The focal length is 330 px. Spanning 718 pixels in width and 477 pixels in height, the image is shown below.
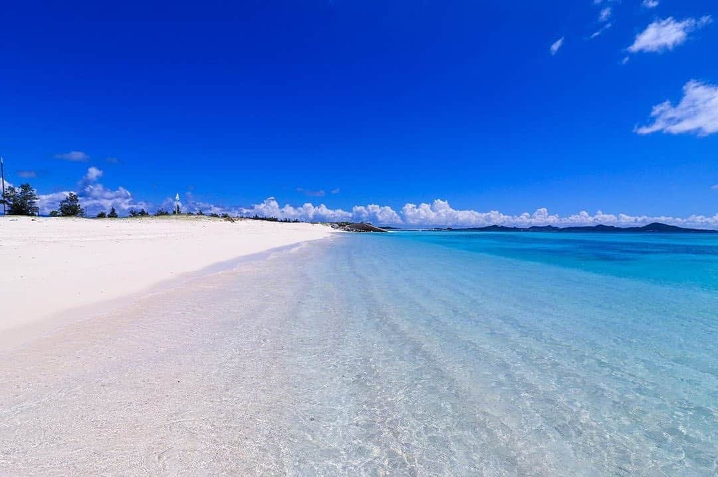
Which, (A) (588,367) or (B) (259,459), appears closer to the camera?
(B) (259,459)

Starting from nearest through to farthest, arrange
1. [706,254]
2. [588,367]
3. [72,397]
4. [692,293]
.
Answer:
[72,397] < [588,367] < [692,293] < [706,254]

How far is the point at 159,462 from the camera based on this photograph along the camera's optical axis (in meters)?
2.38

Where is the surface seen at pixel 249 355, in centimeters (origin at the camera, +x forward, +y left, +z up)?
(433, 145, -156)

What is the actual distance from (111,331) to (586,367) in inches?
270

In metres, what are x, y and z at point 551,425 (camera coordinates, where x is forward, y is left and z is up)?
(3.04, -1.79, -1.74)

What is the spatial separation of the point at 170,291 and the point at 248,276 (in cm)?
297

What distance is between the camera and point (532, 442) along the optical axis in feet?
9.13

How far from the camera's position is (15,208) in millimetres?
39812

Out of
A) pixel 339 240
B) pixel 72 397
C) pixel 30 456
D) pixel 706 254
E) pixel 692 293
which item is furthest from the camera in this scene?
pixel 339 240

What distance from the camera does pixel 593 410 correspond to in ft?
10.9

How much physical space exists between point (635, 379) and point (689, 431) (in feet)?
3.36

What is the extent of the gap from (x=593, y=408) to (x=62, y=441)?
4.78 metres

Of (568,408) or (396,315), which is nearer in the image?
(568,408)

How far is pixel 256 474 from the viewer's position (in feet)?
7.65

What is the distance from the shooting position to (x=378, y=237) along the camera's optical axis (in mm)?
61875

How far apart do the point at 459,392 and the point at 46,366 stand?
15.4 ft

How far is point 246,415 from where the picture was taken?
3006 millimetres

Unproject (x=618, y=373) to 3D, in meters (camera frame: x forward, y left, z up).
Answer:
(4.14, -3.29, -1.72)

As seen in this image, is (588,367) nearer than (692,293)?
Yes

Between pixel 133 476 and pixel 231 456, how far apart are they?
0.62 meters

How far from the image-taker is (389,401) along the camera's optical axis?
339 centimetres

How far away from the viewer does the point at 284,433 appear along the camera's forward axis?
2795mm
